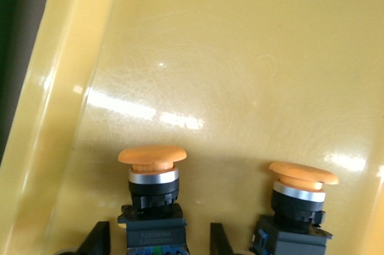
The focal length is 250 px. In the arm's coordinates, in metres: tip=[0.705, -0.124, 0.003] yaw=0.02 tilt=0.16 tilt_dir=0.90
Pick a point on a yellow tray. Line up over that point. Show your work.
Yellow tray: at (228, 85)
Going straight down, the gripper lands at: (161, 235)
Error right in the picture ~ 0.045 m
Error up in the picture ~ 0.098 m
Picture right, in the arm's axes = (cos(yaw), sin(yaw)) = (cos(0.02), sin(0.02)) = (1.000, 0.020)
Picture up, in the arm's axes = (-sin(yaw), cos(yaw)) = (-0.020, 1.000)
Move = error right * picture right + error up * picture up = 0.045 * (1.000, 0.020) + 0.098 * (-0.020, 1.000) = (0.043, 0.099) m
New position = tip + move = (0.705, -0.124) + (0.043, 0.099) = (0.748, -0.025) m
Distance to move = sqrt(0.043**2 + 0.099**2) = 0.108 m
Lined up before moving (within 0.02 m)? 0.108 >= 0.02, so no
